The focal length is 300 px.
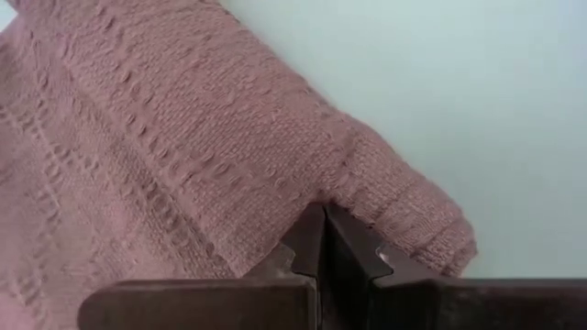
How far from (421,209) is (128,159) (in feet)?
0.35

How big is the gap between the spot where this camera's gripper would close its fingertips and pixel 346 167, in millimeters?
25

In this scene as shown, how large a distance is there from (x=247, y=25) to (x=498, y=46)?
0.291 ft

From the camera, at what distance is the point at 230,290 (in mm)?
35

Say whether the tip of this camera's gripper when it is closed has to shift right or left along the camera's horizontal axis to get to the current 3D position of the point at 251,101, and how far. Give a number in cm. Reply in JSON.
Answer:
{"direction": "left", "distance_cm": 2.5}

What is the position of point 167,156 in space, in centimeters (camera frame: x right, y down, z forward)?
(-4.8, -0.4, 11.0)

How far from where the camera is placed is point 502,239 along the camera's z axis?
3.71 inches

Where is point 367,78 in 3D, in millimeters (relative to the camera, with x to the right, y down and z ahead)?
(25, -31, 104)

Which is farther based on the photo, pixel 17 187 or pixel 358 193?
pixel 17 187

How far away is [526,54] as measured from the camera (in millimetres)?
94

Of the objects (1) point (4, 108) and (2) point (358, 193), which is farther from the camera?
(1) point (4, 108)

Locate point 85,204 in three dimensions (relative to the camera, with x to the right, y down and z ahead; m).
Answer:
(-0.087, 0.015, 0.122)

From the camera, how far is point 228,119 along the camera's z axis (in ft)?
0.34

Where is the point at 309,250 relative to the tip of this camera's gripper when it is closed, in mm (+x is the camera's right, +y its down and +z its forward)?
(-7, 1, -39)

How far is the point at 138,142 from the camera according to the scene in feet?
0.37

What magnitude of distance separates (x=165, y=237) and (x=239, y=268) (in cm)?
3.2

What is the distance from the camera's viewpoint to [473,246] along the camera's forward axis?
0.09 metres

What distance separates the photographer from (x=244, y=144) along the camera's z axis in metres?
0.10

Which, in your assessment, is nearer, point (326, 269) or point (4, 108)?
point (326, 269)

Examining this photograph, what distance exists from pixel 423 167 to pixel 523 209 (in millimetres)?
33

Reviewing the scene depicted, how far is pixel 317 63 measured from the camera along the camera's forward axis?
10.8 centimetres

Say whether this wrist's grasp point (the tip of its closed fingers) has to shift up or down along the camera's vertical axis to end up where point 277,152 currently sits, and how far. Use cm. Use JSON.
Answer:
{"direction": "up", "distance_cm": 2.4}

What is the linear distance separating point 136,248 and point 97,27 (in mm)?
89

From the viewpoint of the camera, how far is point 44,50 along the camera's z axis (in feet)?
0.41
